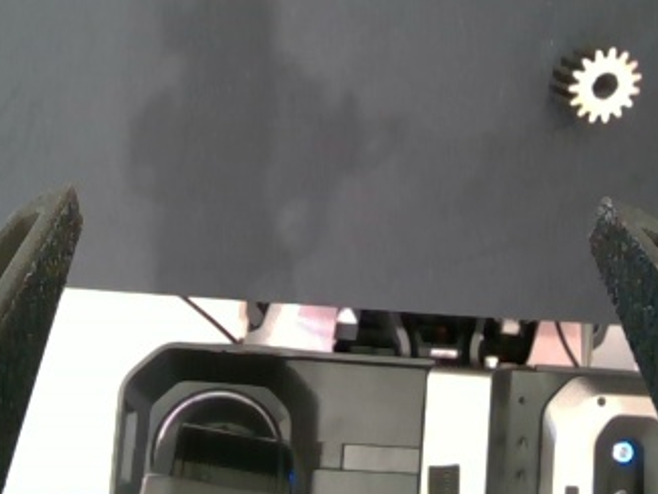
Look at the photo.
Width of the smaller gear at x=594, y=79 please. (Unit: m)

0.040

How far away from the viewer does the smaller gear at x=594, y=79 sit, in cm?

37.9

